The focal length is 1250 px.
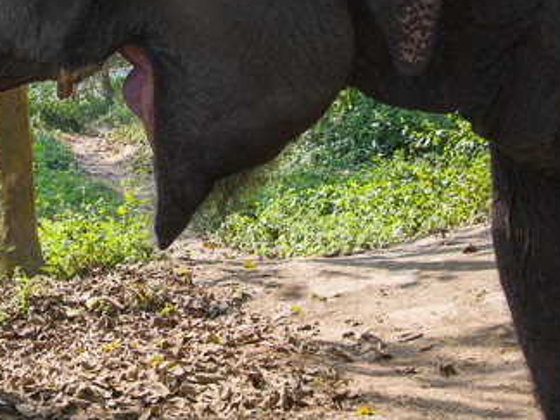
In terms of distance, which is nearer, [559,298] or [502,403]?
[559,298]

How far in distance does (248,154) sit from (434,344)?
4.31 metres

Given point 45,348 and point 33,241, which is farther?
point 33,241

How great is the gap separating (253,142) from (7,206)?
6124 millimetres

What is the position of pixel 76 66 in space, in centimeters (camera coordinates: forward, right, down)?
(263, -43, -31)

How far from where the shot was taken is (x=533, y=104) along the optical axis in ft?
8.63

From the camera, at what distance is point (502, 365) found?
248 inches

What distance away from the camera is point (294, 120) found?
2596 mm

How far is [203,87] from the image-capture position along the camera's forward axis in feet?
8.46

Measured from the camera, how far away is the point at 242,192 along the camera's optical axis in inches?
114

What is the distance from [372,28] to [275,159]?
1.20 ft

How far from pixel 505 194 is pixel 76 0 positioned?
118 centimetres

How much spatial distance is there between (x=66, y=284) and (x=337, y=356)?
7.80 ft

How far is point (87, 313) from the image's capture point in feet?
24.8

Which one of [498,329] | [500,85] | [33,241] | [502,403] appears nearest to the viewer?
[500,85]

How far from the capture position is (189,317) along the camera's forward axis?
752 centimetres

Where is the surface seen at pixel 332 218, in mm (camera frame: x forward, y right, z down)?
(11964, 484, 74)

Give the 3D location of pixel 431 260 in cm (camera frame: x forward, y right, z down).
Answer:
(882, 102, 33)

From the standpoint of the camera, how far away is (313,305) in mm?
7902

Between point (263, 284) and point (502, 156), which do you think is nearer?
point (502, 156)

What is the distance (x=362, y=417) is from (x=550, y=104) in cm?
320

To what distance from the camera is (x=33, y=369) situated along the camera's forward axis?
21.4 ft

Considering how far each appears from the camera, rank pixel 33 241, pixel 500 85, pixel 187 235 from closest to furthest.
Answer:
pixel 500 85
pixel 33 241
pixel 187 235
